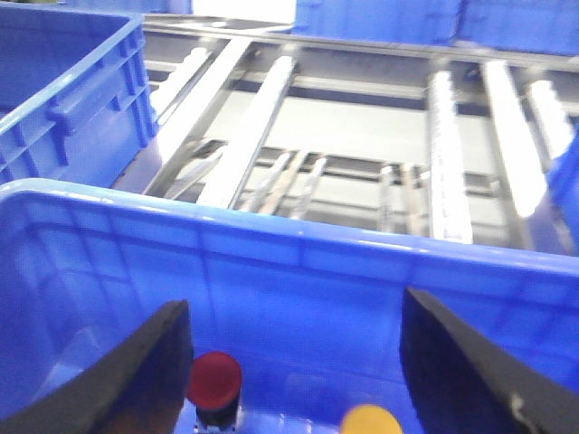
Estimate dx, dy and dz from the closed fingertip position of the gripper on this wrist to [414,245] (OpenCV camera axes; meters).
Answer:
(0.075, -0.008, 0.156)

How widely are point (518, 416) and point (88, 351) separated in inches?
15.56

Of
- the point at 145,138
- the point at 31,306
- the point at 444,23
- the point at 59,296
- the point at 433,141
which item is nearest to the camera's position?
the point at 31,306

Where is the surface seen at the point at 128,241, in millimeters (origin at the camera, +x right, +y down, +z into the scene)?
(-112, 25, 316)

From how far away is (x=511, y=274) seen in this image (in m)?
0.268

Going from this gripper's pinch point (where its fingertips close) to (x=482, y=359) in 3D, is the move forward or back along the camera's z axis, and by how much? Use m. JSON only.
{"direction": "back", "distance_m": 0.036}

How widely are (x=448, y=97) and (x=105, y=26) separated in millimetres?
567

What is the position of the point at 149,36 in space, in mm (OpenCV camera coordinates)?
(-285, -354, 934)

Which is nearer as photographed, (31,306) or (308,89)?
(31,306)

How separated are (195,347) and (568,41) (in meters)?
1.539

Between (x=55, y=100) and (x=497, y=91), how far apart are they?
68.5 cm

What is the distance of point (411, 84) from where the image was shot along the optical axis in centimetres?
89.8

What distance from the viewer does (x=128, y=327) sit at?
1.300ft

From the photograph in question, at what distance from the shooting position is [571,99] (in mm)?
849

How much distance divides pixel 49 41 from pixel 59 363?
437mm

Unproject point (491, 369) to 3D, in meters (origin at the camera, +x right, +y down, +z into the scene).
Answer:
(0.035, 0.028, 0.077)

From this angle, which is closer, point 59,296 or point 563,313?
point 563,313

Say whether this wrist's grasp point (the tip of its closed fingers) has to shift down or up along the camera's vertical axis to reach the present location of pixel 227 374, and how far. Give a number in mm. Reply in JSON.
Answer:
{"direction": "down", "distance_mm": 81}

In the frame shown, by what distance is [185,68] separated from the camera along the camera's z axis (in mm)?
847

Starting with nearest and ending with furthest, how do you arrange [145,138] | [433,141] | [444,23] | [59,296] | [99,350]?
1. [59,296]
2. [99,350]
3. [145,138]
4. [433,141]
5. [444,23]

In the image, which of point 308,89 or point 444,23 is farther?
point 444,23

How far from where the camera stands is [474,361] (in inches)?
3.13

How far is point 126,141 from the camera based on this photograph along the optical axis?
0.566m

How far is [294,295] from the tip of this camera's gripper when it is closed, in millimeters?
204

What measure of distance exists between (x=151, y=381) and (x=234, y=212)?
0.675ft

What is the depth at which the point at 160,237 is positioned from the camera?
306 mm

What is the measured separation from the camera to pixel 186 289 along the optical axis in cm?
34.1
